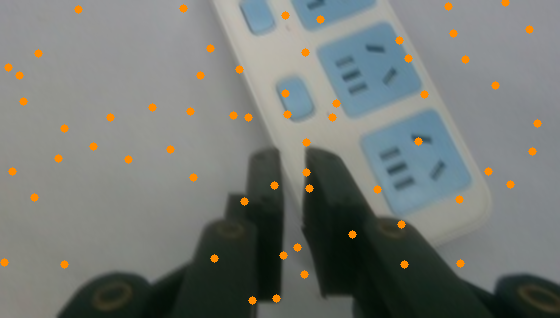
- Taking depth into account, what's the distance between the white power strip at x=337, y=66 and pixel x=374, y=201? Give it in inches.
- Approx. 2.2 inches.
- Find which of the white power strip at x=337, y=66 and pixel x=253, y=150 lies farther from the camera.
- Pixel x=253, y=150.
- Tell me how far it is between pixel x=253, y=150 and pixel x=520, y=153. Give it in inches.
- Approx. 5.0 inches.
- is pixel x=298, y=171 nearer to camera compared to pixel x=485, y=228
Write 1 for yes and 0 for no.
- 1
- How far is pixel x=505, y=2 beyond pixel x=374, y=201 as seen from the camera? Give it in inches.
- Approx. 1.8 inches.
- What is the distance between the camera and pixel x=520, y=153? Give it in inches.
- Approx. 6.5 inches.
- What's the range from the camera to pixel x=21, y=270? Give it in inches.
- Approx. 6.1 inches.
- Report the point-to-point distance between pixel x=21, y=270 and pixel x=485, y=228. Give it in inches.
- Approx. 8.7 inches.
